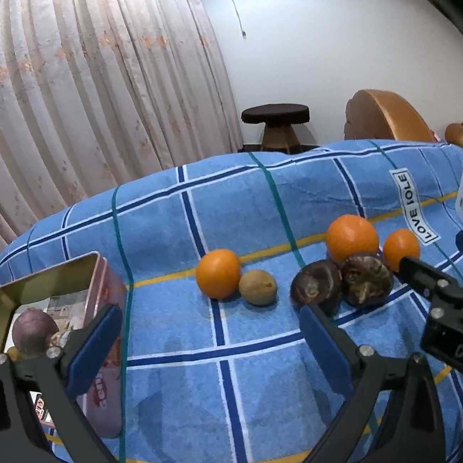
Input: In the camera's view, which way would the dark brown wrinkled fruit at column 316, row 283 need to slide to line up with the large orange fruit at column 219, row 270: left or right?
Output: left
Input: If I tell someone standing where the camera is to look right of the dark brown wrinkled fruit at column 316, row 283 to find the smaller orange fruit at column 395, row 251, is that correct advice?
Output: yes
Input: Which direction, left or right, is a sideways-moving arm going if it passes over the smaller orange fruit at column 395, row 251 before the large orange fruit at column 219, row 270?
Output: left
